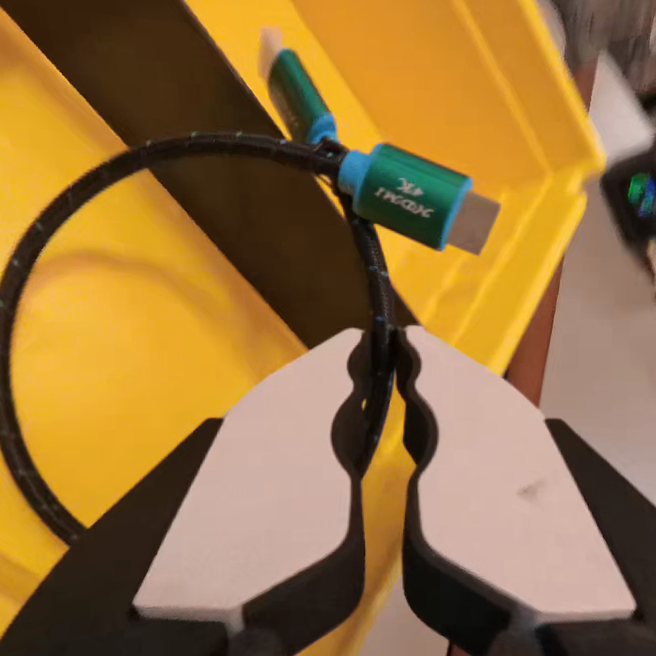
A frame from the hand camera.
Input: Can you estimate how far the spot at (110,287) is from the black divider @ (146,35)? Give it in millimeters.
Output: 86
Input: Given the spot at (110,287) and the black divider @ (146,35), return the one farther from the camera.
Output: spot at (110,287)
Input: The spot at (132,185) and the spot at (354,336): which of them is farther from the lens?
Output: spot at (132,185)
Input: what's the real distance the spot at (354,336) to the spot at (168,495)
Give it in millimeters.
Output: 56
